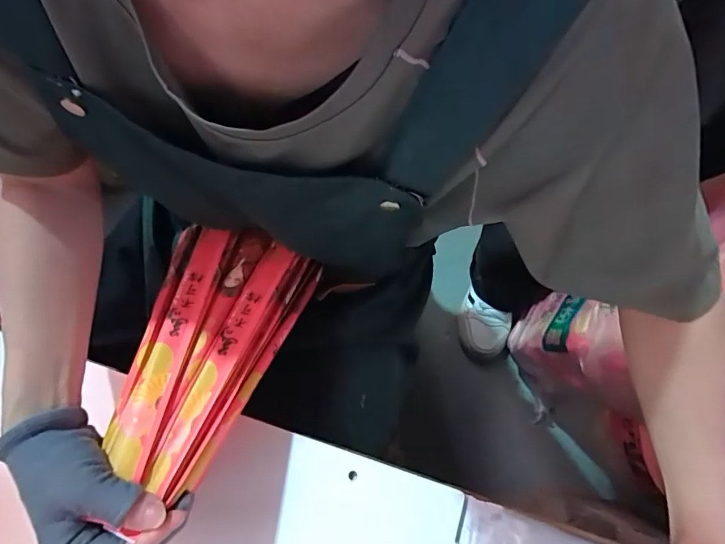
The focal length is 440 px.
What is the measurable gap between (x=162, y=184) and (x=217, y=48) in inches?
4.50

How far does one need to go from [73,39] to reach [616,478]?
1029 mm

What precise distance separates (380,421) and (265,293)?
20.2cm

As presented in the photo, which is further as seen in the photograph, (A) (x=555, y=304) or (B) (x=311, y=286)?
(A) (x=555, y=304)

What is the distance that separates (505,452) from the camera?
84.5 cm

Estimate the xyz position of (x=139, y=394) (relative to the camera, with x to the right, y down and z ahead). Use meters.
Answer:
(-0.168, 0.092, 0.332)

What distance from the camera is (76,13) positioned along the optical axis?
7.71 inches

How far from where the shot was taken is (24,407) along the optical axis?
30.1 centimetres

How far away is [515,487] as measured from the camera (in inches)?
31.94

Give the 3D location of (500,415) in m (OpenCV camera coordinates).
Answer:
(0.275, 0.286, 0.880)

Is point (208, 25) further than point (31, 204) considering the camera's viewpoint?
No

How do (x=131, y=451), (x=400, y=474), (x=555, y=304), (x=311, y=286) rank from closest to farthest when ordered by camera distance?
(x=131, y=451), (x=400, y=474), (x=311, y=286), (x=555, y=304)

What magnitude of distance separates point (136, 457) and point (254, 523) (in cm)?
15.3

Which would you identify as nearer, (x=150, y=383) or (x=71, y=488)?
(x=71, y=488)

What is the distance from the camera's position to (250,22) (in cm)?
19.8

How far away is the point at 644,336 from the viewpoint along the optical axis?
0.33 metres

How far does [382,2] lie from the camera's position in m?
0.17

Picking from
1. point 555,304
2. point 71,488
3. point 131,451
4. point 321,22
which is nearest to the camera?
point 321,22

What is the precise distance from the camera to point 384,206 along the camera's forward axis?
267 millimetres

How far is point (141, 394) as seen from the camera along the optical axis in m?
0.33

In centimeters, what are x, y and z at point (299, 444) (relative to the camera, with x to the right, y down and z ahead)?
(-5.8, 16.0, 40.8)

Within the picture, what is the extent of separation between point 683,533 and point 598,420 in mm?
636

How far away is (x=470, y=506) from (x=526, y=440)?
20.53 inches
